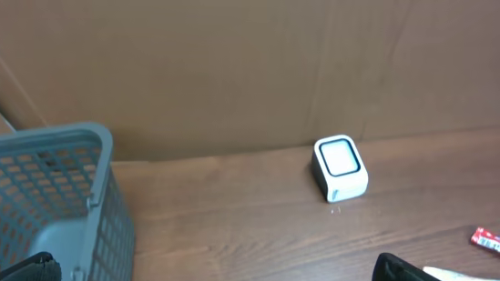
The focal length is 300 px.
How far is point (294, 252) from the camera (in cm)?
59.9
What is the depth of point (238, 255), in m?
0.611
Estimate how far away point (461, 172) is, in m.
0.665
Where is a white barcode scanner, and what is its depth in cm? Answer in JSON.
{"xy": [339, 171], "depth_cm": 63.0}
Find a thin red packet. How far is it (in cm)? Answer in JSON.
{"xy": [484, 239], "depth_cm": 54.9}
